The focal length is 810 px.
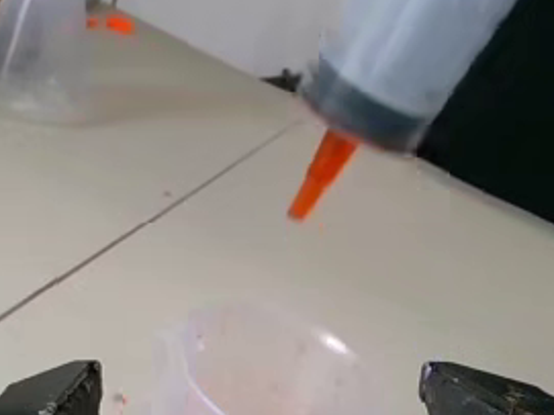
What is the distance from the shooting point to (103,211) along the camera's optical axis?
50.0 cm

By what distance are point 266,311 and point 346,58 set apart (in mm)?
113

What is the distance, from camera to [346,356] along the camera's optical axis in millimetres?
299

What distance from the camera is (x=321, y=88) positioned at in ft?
0.763

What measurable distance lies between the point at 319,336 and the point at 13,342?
14.8cm

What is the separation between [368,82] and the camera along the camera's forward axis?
0.223 meters

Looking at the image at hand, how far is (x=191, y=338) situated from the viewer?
28.7 cm

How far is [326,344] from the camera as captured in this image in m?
0.303

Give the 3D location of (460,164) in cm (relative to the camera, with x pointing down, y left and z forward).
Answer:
(-4.0, -18.1, 84.3)

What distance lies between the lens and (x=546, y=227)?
831 millimetres

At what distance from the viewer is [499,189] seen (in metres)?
0.837

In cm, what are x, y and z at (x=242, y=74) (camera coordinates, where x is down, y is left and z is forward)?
(-13.7, 3.8, 87.0)

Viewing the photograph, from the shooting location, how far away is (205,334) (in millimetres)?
293

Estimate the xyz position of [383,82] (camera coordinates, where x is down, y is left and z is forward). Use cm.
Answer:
(-3.2, -2.7, 22.2)

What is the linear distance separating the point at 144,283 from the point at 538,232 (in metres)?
0.485
